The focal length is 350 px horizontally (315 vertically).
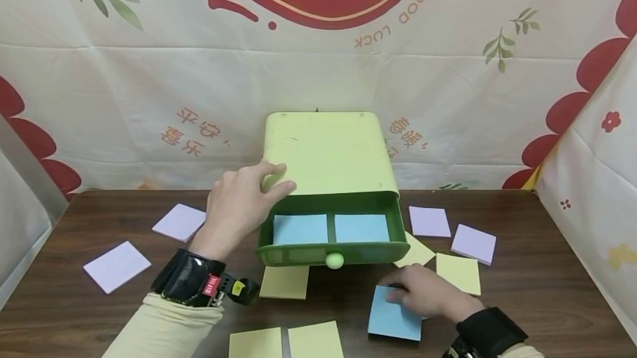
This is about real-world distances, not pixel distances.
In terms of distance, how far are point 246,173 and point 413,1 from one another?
0.344 metres

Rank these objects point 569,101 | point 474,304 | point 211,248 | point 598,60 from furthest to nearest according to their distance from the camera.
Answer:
point 569,101 → point 598,60 → point 474,304 → point 211,248

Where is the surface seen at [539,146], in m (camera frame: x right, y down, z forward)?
(0.457, -0.074, 0.702)

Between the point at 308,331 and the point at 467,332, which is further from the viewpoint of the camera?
the point at 308,331

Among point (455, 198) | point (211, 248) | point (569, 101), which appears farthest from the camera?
point (455, 198)

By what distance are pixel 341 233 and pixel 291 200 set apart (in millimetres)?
401

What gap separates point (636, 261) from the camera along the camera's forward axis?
20.80 inches

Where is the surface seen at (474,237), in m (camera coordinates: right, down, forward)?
(0.311, 0.129, 0.689)

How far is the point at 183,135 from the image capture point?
0.648 m

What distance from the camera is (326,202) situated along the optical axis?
520 mm

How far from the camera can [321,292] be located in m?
0.607

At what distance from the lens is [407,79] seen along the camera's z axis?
577mm

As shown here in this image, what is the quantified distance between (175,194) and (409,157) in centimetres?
48.8

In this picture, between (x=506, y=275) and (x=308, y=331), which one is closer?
(x=308, y=331)

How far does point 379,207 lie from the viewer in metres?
0.524

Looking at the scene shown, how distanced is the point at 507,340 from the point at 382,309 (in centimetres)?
18.9

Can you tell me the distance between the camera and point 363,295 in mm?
605

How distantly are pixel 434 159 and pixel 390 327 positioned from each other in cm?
37.6

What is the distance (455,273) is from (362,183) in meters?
0.284

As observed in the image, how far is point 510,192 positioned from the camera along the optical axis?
0.796 meters

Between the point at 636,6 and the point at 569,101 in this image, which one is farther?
the point at 569,101

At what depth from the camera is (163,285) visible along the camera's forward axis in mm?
359

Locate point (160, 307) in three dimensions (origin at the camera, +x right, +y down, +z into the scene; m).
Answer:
(-0.148, 0.134, 0.347)
